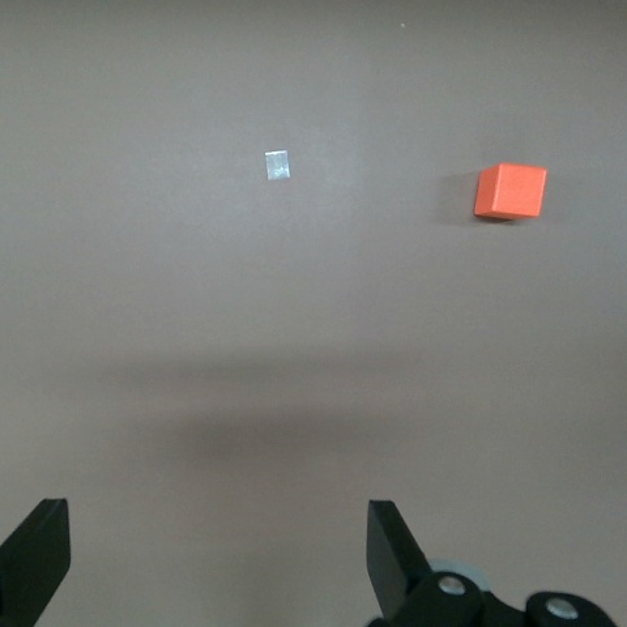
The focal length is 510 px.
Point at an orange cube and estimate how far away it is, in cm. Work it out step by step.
Position in the image: (510, 191)
Edges: (507, 219), (513, 163)
Span in pixels = sqrt((513 - 507)^2 + (219 - 163)^2) = 56 px
True span ≈ 5.5 cm
Distance = focal length * true span / span in pixels = 510 * 5.5 / 56 = 50.1 cm
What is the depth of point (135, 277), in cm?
57.6
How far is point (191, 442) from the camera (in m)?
0.603
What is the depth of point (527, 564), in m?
0.621
